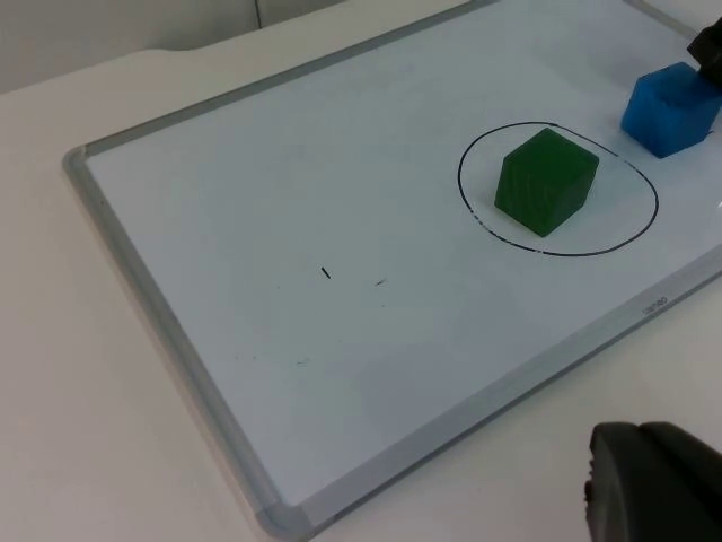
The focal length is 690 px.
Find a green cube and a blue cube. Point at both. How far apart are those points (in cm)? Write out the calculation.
Green cube: at (545, 181), depth: about 48.2 cm
Blue cube: at (670, 110), depth: about 54.5 cm
Gap across the image: about 13.0 cm
Depth gap = 54.5 - 48.2 = 6.3 cm
Distance = sqrt(gap across the image^2 + depth gap^2) = sqrt(13.0^2 + 6.3^2) = 14.4 cm
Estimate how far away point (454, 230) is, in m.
0.521
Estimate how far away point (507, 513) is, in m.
0.385
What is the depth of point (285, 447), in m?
0.411
